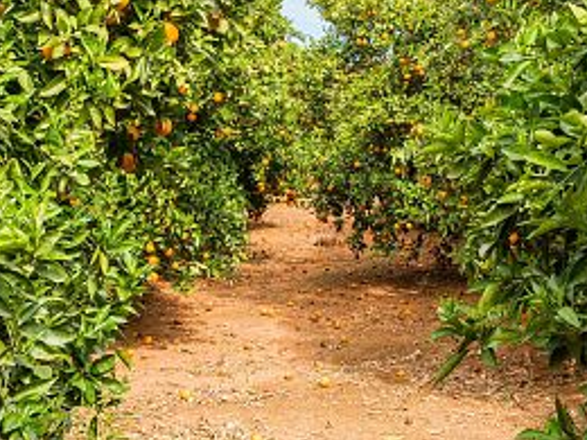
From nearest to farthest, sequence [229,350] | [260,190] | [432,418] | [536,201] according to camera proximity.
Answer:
1. [536,201]
2. [432,418]
3. [229,350]
4. [260,190]

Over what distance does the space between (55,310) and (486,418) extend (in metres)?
4.55

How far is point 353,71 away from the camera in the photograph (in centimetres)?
1363

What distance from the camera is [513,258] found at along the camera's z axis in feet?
9.25

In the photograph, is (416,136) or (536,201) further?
(416,136)

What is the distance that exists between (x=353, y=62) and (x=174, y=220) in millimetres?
5690

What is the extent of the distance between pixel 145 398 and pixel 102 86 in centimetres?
352

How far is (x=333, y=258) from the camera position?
15.1 meters

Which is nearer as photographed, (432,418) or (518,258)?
(518,258)

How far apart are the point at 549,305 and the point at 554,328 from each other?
6cm

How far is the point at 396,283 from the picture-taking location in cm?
1252

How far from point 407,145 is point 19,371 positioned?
727cm

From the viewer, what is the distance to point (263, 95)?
10.2 metres

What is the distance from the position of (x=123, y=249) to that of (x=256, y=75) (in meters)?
6.02

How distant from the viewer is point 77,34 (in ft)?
15.2

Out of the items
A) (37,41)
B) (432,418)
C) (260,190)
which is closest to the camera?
(37,41)

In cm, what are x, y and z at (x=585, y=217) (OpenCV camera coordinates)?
(73, -1, 227)

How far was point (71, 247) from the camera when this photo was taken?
3606 mm

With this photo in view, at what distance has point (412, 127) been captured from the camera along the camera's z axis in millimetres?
11095

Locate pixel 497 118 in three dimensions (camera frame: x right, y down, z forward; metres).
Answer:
(0.66, -0.33, 2.93)

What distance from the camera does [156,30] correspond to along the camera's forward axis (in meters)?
5.14

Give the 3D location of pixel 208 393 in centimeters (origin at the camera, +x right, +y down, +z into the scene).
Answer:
(-68, 140, 771)
